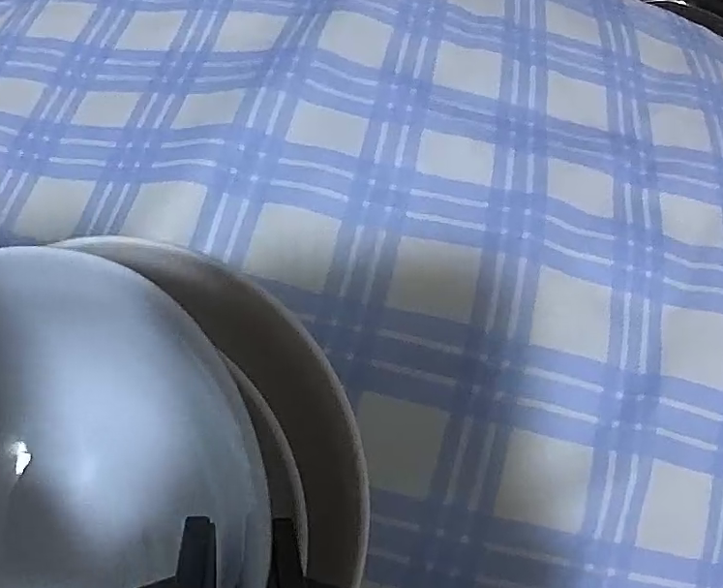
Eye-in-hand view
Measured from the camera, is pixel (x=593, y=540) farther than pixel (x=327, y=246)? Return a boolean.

false

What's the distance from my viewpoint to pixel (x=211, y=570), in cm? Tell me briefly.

Somewhere near 9.2 centimetres.

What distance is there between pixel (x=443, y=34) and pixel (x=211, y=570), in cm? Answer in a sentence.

They're about 24.1 centimetres apart.

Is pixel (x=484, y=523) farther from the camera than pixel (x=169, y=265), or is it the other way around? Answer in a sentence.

I think pixel (x=484, y=523).

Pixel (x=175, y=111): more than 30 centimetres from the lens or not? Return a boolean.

false

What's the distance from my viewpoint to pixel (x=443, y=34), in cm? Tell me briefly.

Close to 25.5 centimetres.

